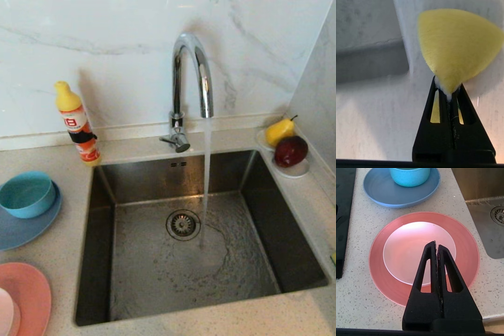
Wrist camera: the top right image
Prompt: Would you say pixel (347, 23) sits under 50 mm away from the camera? Yes or no?
Response: No

Prompt: Figure out whether pixel (496, 115) or pixel (368, 9) is nearer the camera.
Response: Pixel (368, 9)

Prompt: What is the distance between the camera and pixel (385, 30) in millimeters?
Response: 122 mm

Prompt: Is it pixel (341, 11) or pixel (347, 133) that's farther from the camera?
Response: Pixel (347, 133)

Prompt: I need to know: is pixel (393, 94) over 80 mm from the camera? Yes or no?
Response: Yes

Prompt: How far does pixel (393, 94) sit from pixel (496, 115) in millimeters?
Response: 99 mm

